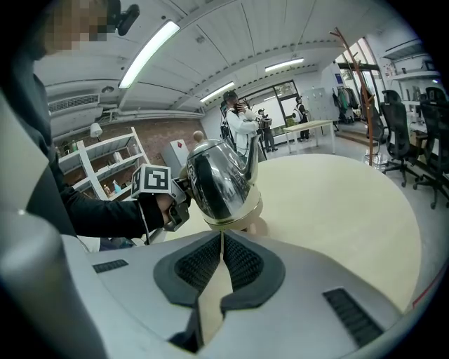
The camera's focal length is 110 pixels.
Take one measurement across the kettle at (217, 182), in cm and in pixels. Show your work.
Real size ~ 13.3 cm
Edges: (190, 184), (255, 181)
Apparent size = sqrt((255 - 190)**2 + (184 - 181)**2) = 65 px
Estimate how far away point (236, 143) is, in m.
1.295
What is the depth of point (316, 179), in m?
0.363
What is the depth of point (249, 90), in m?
3.753
